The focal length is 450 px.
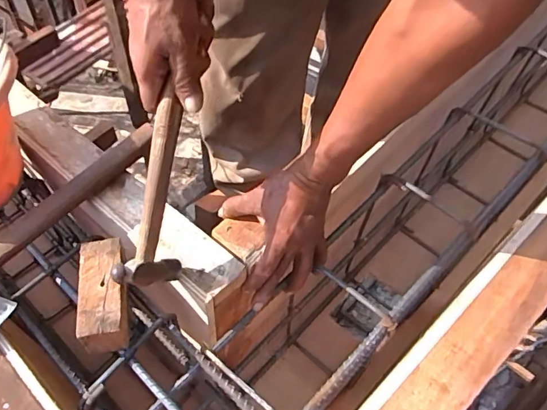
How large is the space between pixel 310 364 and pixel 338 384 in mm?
350

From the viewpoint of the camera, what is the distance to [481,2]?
0.34m

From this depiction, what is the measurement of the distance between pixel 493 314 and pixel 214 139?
0.40m

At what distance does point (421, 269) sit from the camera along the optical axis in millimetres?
986

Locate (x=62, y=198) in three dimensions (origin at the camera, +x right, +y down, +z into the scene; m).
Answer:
(-0.265, -0.009, 0.529)

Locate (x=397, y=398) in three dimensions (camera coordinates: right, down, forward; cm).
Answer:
(12.2, 19.6, 45.6)

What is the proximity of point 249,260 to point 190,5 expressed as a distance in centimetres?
26.9

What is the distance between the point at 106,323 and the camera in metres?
0.44

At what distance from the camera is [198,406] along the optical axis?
0.76 metres

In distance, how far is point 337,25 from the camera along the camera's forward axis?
2.134 ft

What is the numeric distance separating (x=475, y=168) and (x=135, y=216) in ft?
2.82

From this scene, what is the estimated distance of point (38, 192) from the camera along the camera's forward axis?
613mm

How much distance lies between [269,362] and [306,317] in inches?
4.80

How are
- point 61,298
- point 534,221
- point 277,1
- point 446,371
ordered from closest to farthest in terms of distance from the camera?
point 446,371 → point 277,1 → point 534,221 → point 61,298

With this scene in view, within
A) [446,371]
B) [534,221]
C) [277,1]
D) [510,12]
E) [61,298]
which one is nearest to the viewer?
[510,12]

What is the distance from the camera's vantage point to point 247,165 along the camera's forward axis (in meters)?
0.68

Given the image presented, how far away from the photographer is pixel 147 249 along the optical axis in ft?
1.48

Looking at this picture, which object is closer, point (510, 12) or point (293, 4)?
point (510, 12)

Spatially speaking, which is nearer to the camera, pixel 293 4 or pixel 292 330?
pixel 293 4

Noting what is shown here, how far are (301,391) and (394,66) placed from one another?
60.3cm

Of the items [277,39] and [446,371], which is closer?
[446,371]

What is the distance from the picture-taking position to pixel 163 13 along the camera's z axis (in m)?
0.40

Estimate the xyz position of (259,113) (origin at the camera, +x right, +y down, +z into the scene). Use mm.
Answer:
(-24, -117, 624)
